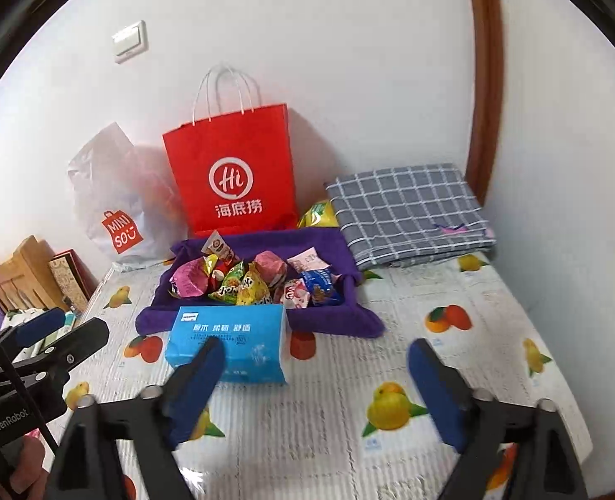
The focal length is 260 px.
[request] Please tell me the depth of the surface at (273,116) as seen from the camera. In centimeters, please.
[reply] The depth is 39.1 centimetres.
[request] What's the camera's distance to the surface at (486,156) (centimeters)?
[reply] Around 50.3 centimetres.
[request] From the camera, how far is the surface at (349,415) (centimeters)?
[reply] Somewhere near 24.4 centimetres.
[request] What's the distance from my viewpoint to the surface at (434,142) (centimeters)?
[reply] The surface at (434,142) sits about 53.2 centimetres away.
[request] Where along the depth axis is the surface at (387,225), counting from the camera (centimeters)?
[reply] It's 48.3 centimetres away.
[request] Which is nearer to the camera, would you say: the surface at (216,209) or the surface at (253,475)?
[reply] The surface at (253,475) is nearer the lens.
[request] how far between the surface at (349,415) and the surface at (253,475)
In centimeters, please.
[reply] My estimate is 13.1 centimetres.
